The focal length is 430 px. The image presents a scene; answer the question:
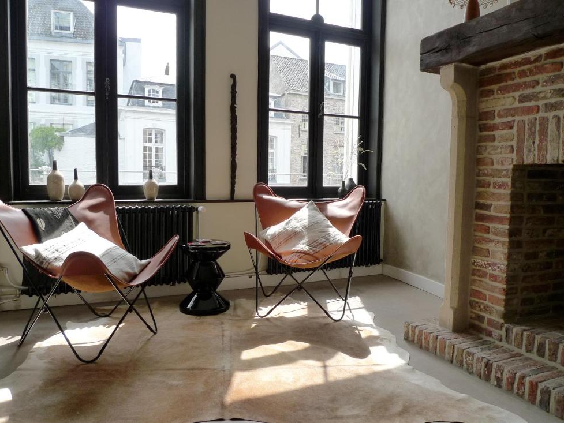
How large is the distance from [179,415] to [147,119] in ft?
8.61

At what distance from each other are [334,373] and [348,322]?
0.81m

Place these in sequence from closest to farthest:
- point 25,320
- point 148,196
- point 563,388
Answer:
1. point 563,388
2. point 25,320
3. point 148,196

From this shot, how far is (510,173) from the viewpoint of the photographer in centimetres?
235

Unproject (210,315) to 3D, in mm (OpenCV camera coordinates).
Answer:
(-515, 754, 3100)

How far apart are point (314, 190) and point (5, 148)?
2.68 metres

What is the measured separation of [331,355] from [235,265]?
5.30 ft

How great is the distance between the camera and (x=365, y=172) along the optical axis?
4.62 metres

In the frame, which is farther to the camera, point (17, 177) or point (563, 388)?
point (17, 177)

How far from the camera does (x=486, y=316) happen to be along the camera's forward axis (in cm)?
248

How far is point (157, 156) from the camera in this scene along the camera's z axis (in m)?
3.73

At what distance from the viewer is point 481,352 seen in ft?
7.44

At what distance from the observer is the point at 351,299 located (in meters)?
3.55

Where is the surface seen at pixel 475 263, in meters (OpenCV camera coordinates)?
(1.16, 0.31, 2.57)

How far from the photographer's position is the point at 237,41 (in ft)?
12.3

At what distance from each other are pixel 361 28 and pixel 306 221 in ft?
8.13

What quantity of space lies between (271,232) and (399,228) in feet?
5.13

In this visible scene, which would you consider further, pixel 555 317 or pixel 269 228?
pixel 269 228

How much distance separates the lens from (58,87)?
3383mm

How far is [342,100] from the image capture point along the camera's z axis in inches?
177

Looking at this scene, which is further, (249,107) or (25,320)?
(249,107)

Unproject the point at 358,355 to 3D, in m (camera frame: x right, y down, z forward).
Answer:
(0.43, 0.82, 2.42)

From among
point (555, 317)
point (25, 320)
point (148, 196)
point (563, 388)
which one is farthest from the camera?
point (148, 196)
